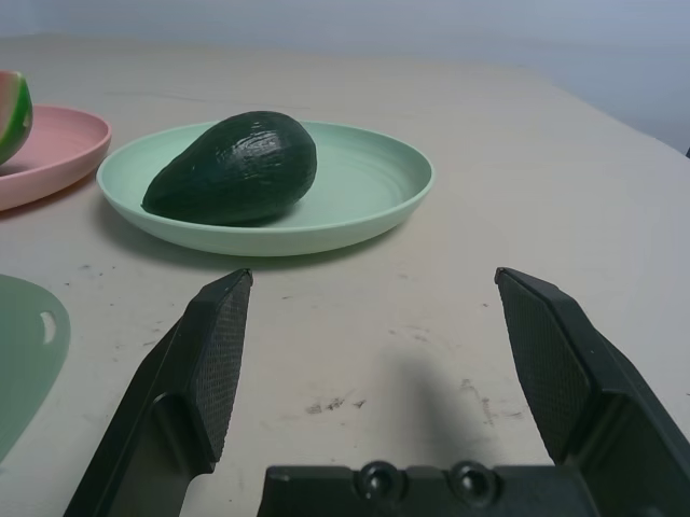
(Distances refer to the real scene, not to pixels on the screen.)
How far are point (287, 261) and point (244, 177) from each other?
0.047 metres

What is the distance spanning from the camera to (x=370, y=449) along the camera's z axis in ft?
0.420

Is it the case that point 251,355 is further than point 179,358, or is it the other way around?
point 251,355

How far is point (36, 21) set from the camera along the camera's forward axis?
80.7 centimetres

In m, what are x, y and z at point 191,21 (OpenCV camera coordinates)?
(-0.278, -0.448, 0.795)

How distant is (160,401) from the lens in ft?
0.255

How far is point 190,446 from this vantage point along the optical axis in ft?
0.285

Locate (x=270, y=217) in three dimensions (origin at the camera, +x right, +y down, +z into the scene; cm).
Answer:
(-3.9, -2.3, 24.4)

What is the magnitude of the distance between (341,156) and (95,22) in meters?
0.783

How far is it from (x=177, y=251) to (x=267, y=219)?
5.3 cm

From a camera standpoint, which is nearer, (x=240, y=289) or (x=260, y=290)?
(x=240, y=289)

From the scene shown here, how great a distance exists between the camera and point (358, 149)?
0.307 metres

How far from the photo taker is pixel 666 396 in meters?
0.152

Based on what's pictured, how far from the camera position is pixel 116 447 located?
0.230 feet

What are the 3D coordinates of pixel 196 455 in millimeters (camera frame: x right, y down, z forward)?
(-30, 41, 88)

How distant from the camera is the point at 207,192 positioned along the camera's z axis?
0.685 ft

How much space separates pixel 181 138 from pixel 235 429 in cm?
21.5

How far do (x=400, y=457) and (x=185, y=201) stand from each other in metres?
0.153

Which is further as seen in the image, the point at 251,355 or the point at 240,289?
the point at 251,355

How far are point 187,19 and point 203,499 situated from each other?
2.921ft

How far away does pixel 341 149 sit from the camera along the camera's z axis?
0.305m
